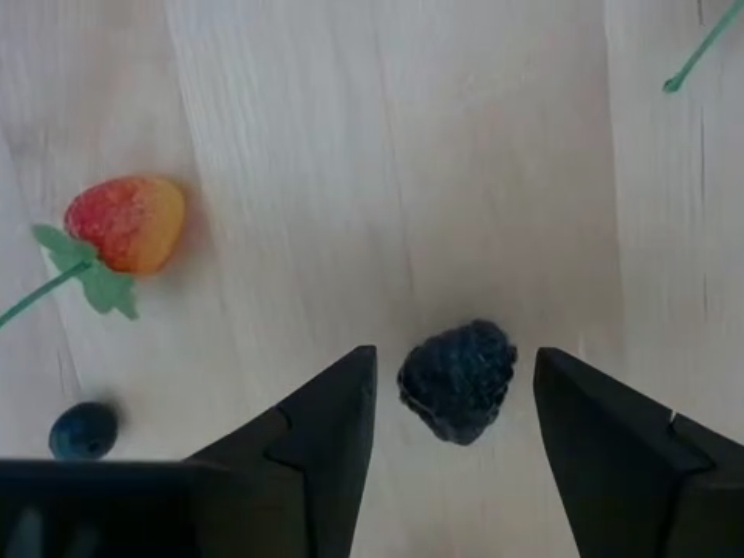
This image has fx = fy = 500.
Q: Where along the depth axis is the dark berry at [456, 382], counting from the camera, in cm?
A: 10.6 cm
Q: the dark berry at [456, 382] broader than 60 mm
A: no
